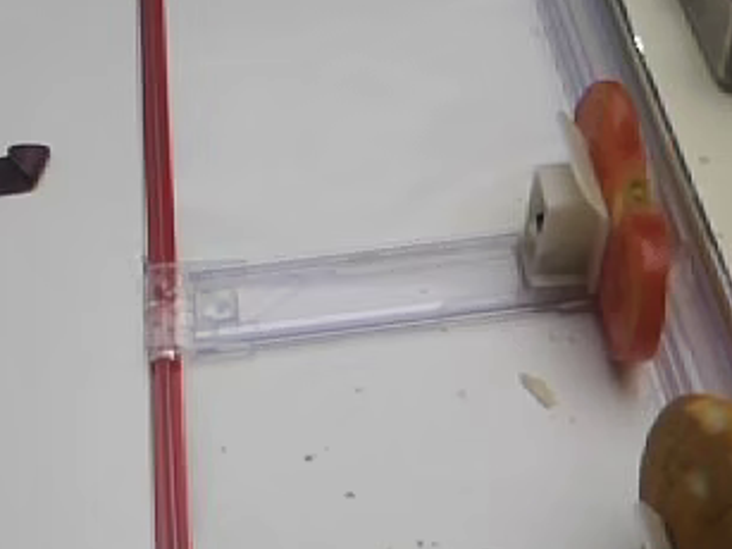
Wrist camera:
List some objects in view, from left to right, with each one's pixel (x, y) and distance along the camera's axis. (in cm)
1. clear plastic strip: [211, 309], 41.1 cm
2. white plastic block: [563, 230], 37.4 cm
3. tomato slice: [609, 120], 36.7 cm
4. tomato slice: [633, 275], 34.7 cm

